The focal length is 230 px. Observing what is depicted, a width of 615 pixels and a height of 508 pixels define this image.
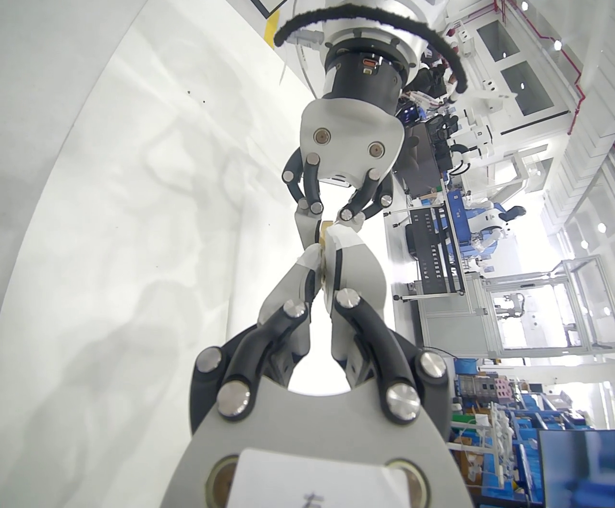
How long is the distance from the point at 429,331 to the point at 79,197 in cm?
342.5

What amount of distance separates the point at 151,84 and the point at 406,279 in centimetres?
353.8

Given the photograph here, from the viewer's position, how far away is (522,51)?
472.3 centimetres

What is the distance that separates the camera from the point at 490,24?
4.947 meters

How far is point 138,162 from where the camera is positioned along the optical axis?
17.5cm

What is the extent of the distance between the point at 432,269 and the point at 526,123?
4.989 m

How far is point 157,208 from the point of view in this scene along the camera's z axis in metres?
0.181

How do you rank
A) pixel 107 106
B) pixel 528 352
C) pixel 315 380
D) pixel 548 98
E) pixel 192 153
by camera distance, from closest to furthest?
pixel 107 106, pixel 192 153, pixel 315 380, pixel 528 352, pixel 548 98

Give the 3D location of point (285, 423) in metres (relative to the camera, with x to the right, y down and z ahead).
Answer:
(-0.006, 0.045, 0.056)

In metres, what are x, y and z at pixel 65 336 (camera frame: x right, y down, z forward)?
(-0.148, 0.055, 0.125)

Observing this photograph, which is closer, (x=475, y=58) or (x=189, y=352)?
(x=189, y=352)

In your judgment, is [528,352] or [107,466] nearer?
[107,466]

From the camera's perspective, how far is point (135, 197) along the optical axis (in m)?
0.169

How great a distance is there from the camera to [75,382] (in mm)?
123

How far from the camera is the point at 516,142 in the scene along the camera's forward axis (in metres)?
4.908

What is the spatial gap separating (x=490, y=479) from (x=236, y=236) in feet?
11.127

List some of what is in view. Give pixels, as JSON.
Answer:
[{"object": "key", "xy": [324, 273]}]

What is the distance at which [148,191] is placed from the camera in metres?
0.178
